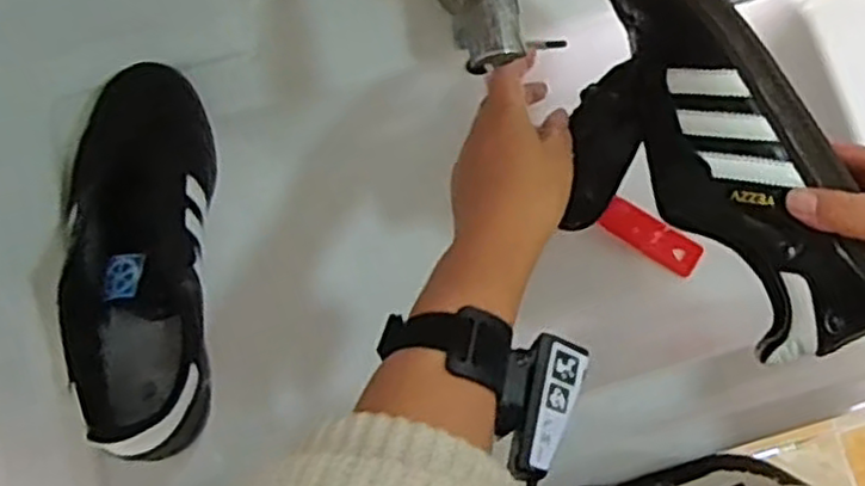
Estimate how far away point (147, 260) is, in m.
0.554
